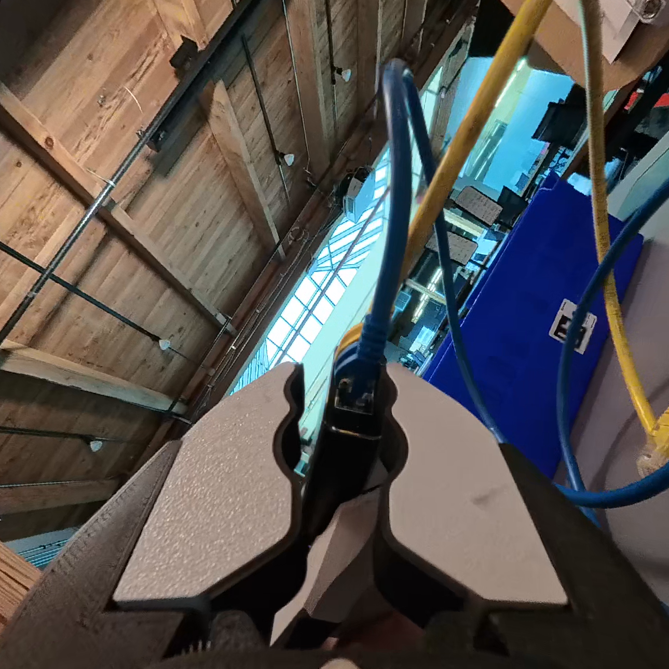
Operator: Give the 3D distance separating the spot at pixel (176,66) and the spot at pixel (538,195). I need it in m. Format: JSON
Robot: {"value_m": 3.40}
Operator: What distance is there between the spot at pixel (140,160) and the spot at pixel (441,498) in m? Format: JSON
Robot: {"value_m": 3.94}
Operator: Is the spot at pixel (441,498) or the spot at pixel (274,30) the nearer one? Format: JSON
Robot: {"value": "spot at pixel (441,498)"}
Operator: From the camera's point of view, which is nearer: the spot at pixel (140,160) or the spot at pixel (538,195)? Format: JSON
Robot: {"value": "spot at pixel (538,195)"}
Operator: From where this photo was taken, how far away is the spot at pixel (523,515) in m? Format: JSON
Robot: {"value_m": 0.07}
